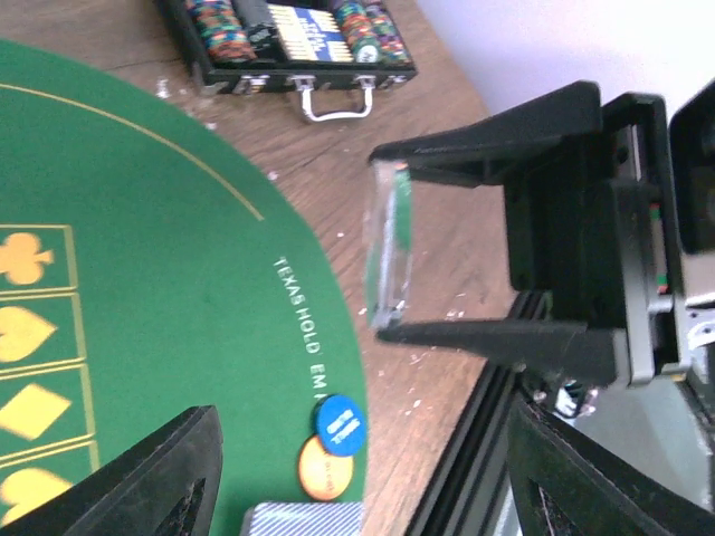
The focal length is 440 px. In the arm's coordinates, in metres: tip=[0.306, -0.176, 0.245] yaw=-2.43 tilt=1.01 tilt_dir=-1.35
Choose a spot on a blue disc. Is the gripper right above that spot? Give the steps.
Blue disc: at (341, 423)
Going straight down, the gripper lands at: (137, 453)
Gap right in the image ≈ 0.150 m
Gap up in the image ≈ 0.024 m
Image right, in the arm's axes = (cos(yaw), sin(yaw)) = (cos(-2.43), sin(-2.43)) = (-0.757, -0.653)
Image up, in the arm's axes = (-sin(yaw), cos(yaw)) = (0.653, -0.757)
Move = gap right · image right + gap up · image up = 0.150 · (-0.757, -0.653) + 0.024 · (0.653, -0.757) = (-0.098, -0.116) m
Goal = tip + move = (0.306, -0.176) + (-0.098, -0.116) = (0.208, -0.292) m
Distance to move = √((-0.098)² + (-0.116)²) = 0.152 m
Lined up (within 0.02 m)? 0.152 ≥ 0.02, so no
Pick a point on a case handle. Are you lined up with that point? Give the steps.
Case handle: at (304, 83)
Going straight down, the gripper lands at: (137, 453)
Gap right in the image ≈ 0.086 m
Gap up in the image ≈ 0.338 m
Image right, in the arm's axes = (cos(yaw), sin(yaw)) = (cos(-2.43), sin(-2.43)) = (-0.757, -0.653)
Image up, in the arm's axes = (-sin(yaw), cos(yaw)) = (0.653, -0.757)
Move = gap right · image right + gap up · image up = 0.086 · (-0.757, -0.653) + 0.338 · (0.653, -0.757) = (0.156, -0.312) m
Goal = tip + move = (0.306, -0.176) + (0.156, -0.312) = (0.462, -0.488) m
Distance to move = √(0.156² + (-0.312)²) = 0.349 m
Lined up (within 0.02 m)? 0.349 ≥ 0.02, so no
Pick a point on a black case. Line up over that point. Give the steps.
Black case: at (259, 75)
Going straight down, the gripper lands at: (137, 453)
Gap right in the image ≈ 0.037 m
Gap up in the image ≈ 0.311 m
Image right, in the arm's axes = (cos(yaw), sin(yaw)) = (cos(-2.43), sin(-2.43)) = (-0.757, -0.653)
Image up, in the arm's axes = (-sin(yaw), cos(yaw)) = (0.653, -0.757)
Move = gap right · image right + gap up · image up = 0.037 · (-0.757, -0.653) + 0.311 · (0.653, -0.757) = (0.175, -0.260) m
Goal = tip + move = (0.306, -0.176) + (0.175, -0.260) = (0.481, -0.436) m
Distance to move = √(0.175² + (-0.260)²) = 0.313 m
Lined up before the move (within 0.02 m)? 0.313 ≥ 0.02, so no
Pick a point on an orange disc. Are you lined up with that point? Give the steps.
Orange disc: at (324, 474)
Going straight down, the gripper lands at: (137, 453)
Gap right in the image ≈ 0.136 m
Gap up in the image ≈ -0.013 m
Image right, in the arm's axes = (cos(yaw), sin(yaw)) = (cos(-2.43), sin(-2.43)) = (-0.757, -0.653)
Image up, in the arm's axes = (-sin(yaw), cos(yaw)) = (0.653, -0.757)
Move = gap right · image right + gap up · image up = 0.136 · (-0.757, -0.653) + (-0.013) · (0.653, -0.757) = (-0.111, -0.079) m
Goal = tip + move = (0.306, -0.176) + (-0.111, -0.079) = (0.195, -0.255) m
Distance to move = √((-0.111)² + (-0.079)²) = 0.136 m
Lined up (within 0.02 m)? 0.136 ≥ 0.02, so no
